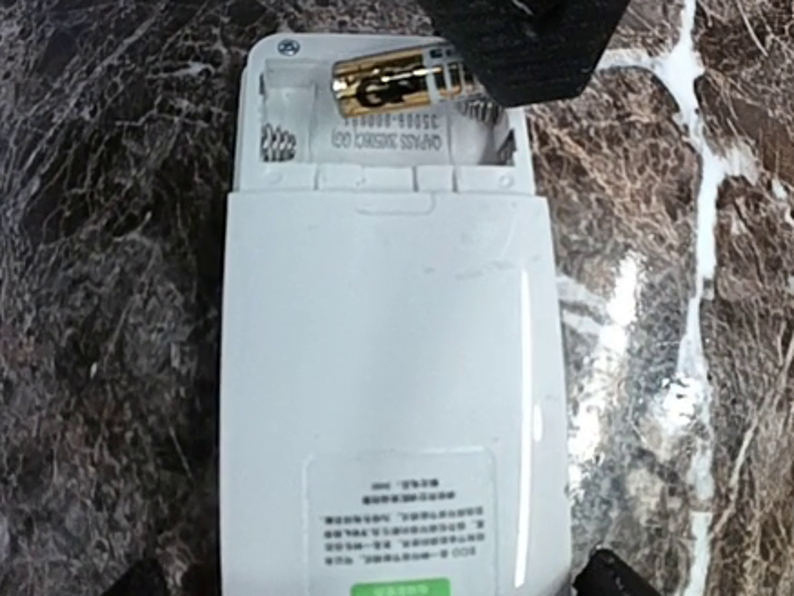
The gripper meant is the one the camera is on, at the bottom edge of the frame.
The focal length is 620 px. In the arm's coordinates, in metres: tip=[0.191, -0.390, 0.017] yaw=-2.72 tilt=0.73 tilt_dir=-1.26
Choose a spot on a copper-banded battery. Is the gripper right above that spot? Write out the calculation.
Copper-banded battery: pixel (404, 79)
Going straight down, the gripper lands at: (377, 592)
Offset right in the image: about 0.005 m
Offset up in the image: about 0.083 m
Image right, in the arm's axes = (cos(yaw), sin(yaw)) = (cos(-2.72), sin(-2.72)) = (-0.912, -0.409)
Image up, in the arm's axes = (-sin(yaw), cos(yaw)) = (0.409, -0.912)
Move = offset right * image right + offset up * image up = 0.005 * (-0.912, -0.409) + 0.083 * (0.409, -0.912) = (0.029, -0.078) m
Target = tip + move = (0.191, -0.390) + (0.029, -0.078) = (0.220, -0.468) m
Length of the move = sqrt(0.029^2 + (-0.078)^2) = 0.083 m
Lined up (within 0.02 m)? 0.083 >= 0.02, so no
